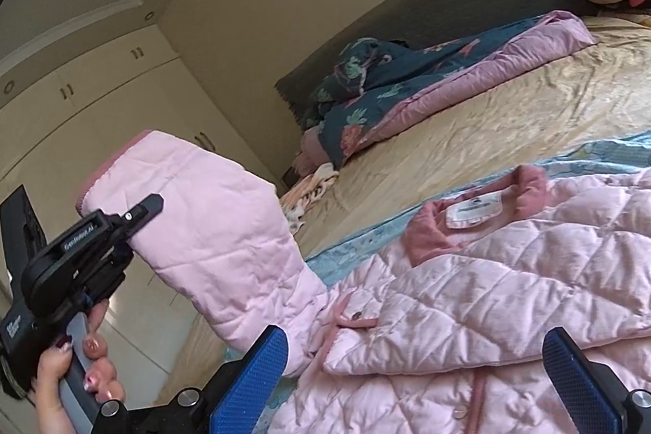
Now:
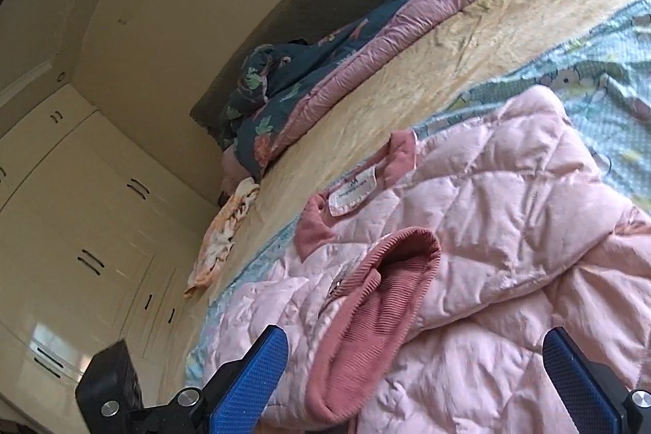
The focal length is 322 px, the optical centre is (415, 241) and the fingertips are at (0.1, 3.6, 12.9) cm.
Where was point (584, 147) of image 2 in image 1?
out of view
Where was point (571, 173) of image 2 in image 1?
out of view
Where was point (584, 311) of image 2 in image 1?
out of view
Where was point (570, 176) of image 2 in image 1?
out of view
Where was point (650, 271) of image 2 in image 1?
out of view
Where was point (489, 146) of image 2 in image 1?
[630, 209]
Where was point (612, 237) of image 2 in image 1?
out of view
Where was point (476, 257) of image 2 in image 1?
[616, 300]
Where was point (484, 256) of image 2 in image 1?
[623, 301]
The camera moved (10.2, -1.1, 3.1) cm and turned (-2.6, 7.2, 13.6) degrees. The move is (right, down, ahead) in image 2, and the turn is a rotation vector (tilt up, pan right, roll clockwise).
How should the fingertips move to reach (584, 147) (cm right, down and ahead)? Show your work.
In image 1: out of view, so can't triangulate
Depth ≈ 21.3 cm
Right of the camera ≈ 12.9 cm
Down from the camera ≈ -7.1 cm
Offset = (right, down, depth) - fingertips = (12.9, -7.1, 21.3) - (0.1, 3.6, 12.9) = (12.8, -10.7, 8.4) cm
Between the fingers? no
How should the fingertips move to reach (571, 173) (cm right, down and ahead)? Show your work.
In image 1: out of view, so can't triangulate
Depth ≈ 20.2 cm
Right of the camera ≈ 10.9 cm
Down from the camera ≈ -4.8 cm
Offset = (right, down, depth) - fingertips = (10.9, -4.8, 20.2) - (0.1, 3.6, 12.9) = (10.8, -8.4, 7.3) cm
Between the fingers? no
